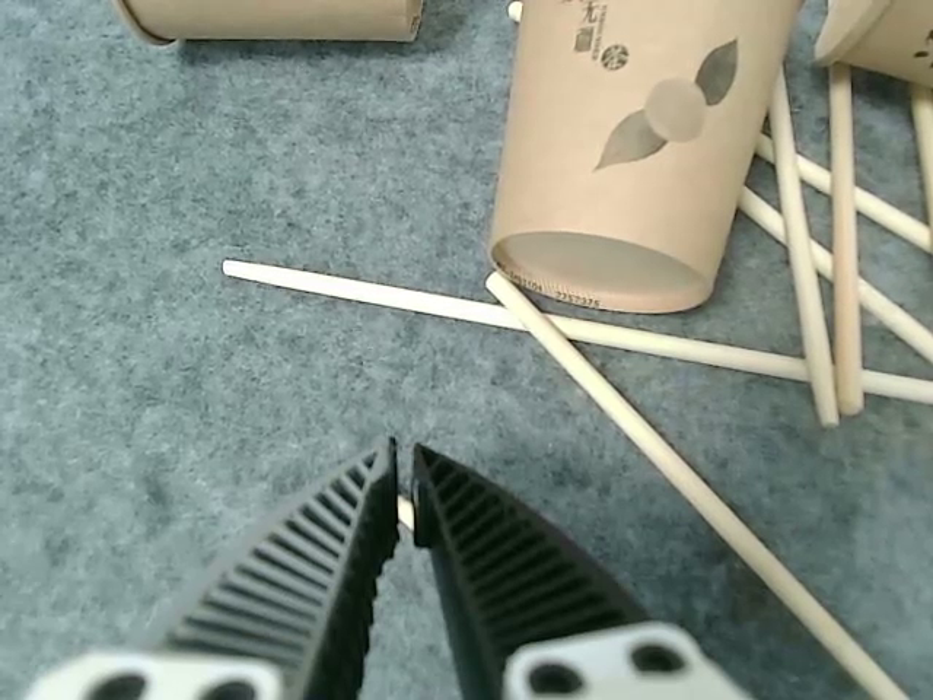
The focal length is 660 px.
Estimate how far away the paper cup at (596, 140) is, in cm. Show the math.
Actual span ≈ 5.2 cm
Edges: (506, 129), (749, 161)
Span in pixels = √((749 − 506)² + (161 − 129)²) = 245 px
Depth = focal length × actual span ÷ span in pixels = 660 × 5.2 ÷ 245 = 14.0 cm
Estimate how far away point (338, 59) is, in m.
0.21
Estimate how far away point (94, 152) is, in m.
0.20
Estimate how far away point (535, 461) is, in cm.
16.0
